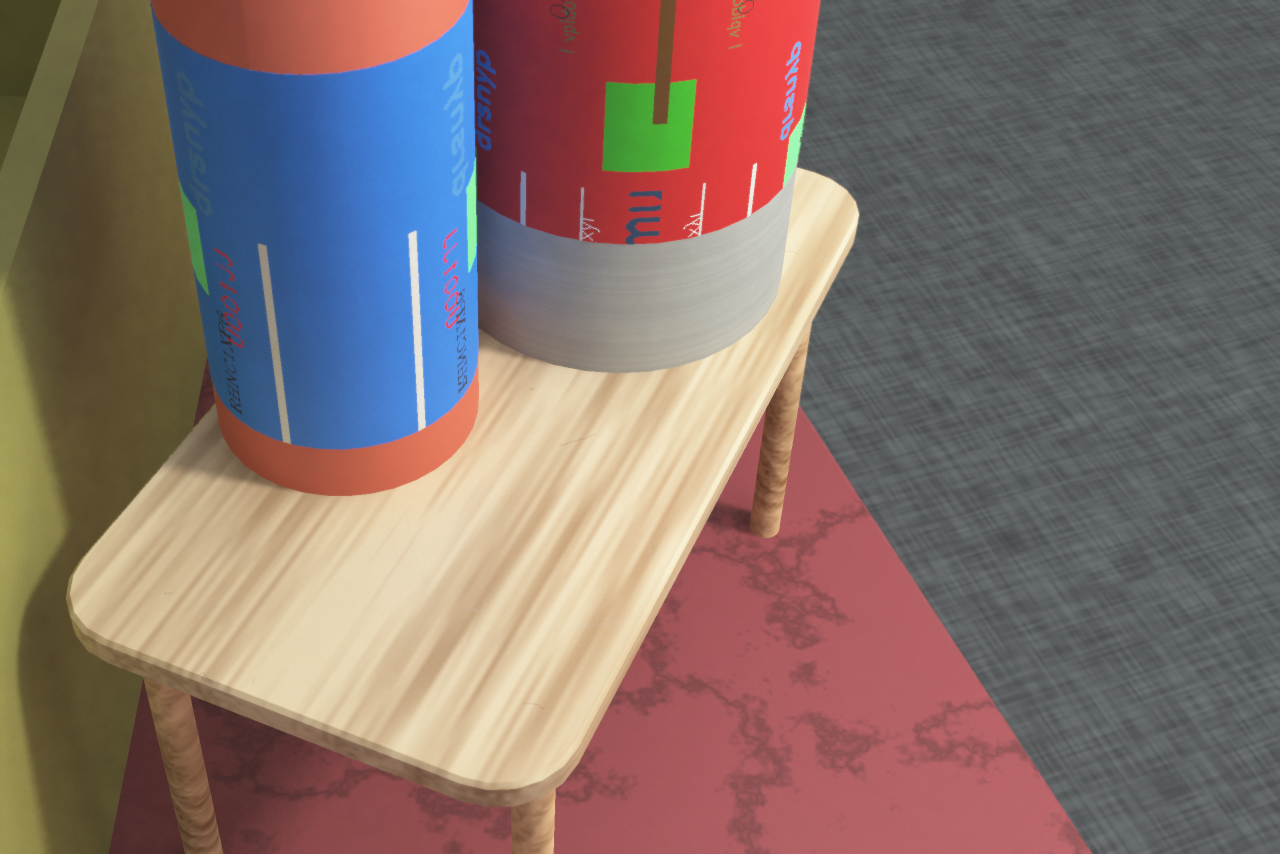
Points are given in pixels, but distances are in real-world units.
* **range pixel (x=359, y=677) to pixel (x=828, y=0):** 179cm
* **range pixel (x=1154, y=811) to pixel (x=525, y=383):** 100cm
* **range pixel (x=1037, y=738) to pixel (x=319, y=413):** 105cm
